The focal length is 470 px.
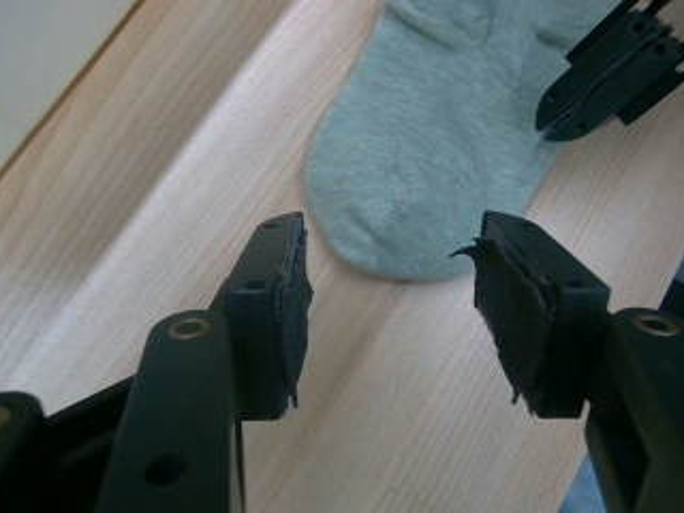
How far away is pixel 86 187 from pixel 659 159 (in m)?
0.210

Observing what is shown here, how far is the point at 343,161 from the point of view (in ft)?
0.498

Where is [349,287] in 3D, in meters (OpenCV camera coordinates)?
(0.003, 0.011, 0.160)

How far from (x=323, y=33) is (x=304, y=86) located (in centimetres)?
2.3

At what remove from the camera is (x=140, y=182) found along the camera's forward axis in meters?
0.159

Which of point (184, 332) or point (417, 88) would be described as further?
point (417, 88)

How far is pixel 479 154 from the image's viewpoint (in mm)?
161

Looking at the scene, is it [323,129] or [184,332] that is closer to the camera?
[184,332]

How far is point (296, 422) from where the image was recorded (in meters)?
0.152

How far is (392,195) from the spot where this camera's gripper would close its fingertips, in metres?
0.040

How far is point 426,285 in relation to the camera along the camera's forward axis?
16.1 cm

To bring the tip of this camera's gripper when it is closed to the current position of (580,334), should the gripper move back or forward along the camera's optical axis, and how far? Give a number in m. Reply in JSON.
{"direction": "back", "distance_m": 0.033}

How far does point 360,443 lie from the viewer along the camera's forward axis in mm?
153

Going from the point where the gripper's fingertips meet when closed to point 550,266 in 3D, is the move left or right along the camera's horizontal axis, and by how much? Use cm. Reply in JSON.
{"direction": "right", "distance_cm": 2.8}

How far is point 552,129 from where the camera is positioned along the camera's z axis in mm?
145

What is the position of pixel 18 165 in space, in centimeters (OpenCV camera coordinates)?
(-10.7, -3.0, 15.7)

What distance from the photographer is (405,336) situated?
0.520 feet

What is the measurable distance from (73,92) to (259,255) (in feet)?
0.382

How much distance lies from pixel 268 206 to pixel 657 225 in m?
0.146

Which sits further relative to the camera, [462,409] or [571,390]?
[462,409]

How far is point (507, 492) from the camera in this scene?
0.506 ft

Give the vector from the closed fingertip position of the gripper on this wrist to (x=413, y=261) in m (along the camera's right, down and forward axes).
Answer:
(0.014, 0.006, 0.042)

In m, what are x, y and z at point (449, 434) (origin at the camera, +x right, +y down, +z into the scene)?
(0.037, 0.060, 0.155)

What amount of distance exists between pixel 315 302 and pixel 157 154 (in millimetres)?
74

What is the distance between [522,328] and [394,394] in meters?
0.080
